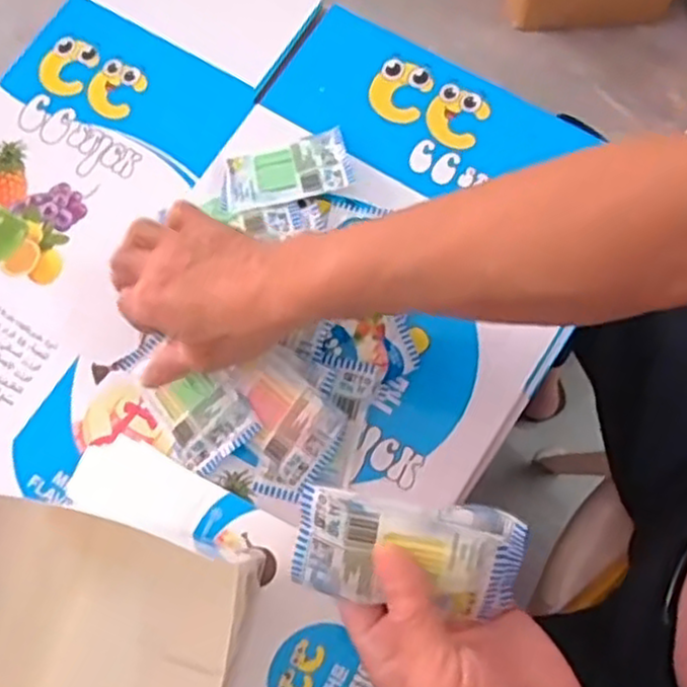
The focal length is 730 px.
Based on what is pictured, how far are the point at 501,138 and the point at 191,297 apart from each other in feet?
0.932

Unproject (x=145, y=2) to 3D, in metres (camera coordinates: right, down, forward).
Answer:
(-0.177, -0.305, 0.652)

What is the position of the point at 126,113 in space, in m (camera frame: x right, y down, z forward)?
(-0.176, -0.186, 0.590)

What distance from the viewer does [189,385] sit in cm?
50.7

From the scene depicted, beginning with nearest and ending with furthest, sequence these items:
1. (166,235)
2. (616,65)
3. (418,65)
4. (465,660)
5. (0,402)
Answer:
(465,660)
(166,235)
(0,402)
(418,65)
(616,65)

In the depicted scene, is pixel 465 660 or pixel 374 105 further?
pixel 374 105

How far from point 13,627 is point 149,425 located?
18.2 centimetres

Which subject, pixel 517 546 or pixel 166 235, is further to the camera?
pixel 166 235

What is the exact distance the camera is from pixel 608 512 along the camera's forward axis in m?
0.615

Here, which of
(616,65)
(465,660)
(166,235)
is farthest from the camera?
(616,65)

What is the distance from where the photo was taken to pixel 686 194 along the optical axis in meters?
0.314

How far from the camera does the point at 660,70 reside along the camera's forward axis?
1181 millimetres

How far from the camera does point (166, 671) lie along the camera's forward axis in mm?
416

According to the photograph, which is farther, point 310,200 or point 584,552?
point 584,552

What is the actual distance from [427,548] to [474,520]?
0.026 meters

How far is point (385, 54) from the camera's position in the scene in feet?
1.933

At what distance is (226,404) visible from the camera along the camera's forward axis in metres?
0.499

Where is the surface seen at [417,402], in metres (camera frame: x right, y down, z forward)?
(0.067, 0.053, 0.653)

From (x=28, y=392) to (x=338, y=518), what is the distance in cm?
29.6

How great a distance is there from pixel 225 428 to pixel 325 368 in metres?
0.081

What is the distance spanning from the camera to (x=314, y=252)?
1.328ft

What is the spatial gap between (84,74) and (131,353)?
250 millimetres

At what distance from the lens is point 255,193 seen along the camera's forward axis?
543 millimetres
